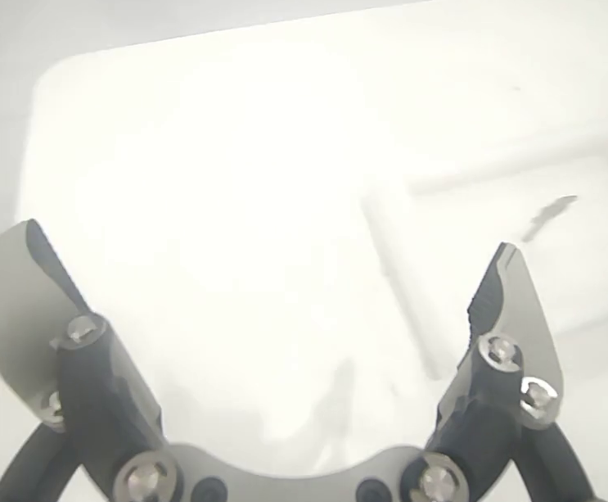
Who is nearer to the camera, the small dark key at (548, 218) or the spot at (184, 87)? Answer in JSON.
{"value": "small dark key at (548, 218)"}
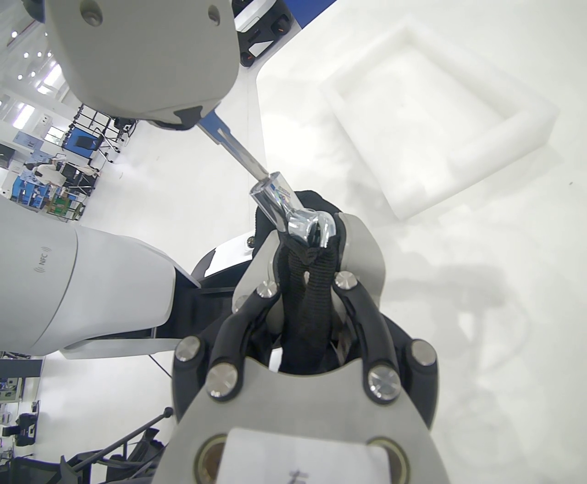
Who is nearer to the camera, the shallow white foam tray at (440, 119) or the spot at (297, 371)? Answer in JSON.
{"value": "spot at (297, 371)"}
